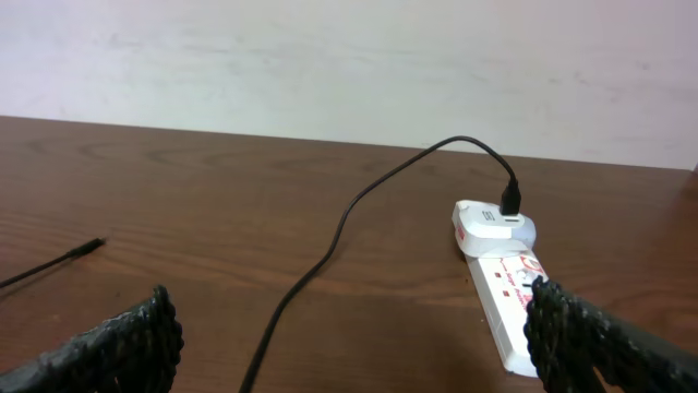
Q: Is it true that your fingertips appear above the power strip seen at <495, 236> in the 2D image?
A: no
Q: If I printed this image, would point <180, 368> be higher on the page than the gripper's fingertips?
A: no
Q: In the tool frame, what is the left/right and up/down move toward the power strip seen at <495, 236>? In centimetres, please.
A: 13.6 right; 9.8 down
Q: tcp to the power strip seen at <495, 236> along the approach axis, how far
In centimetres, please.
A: 20.8
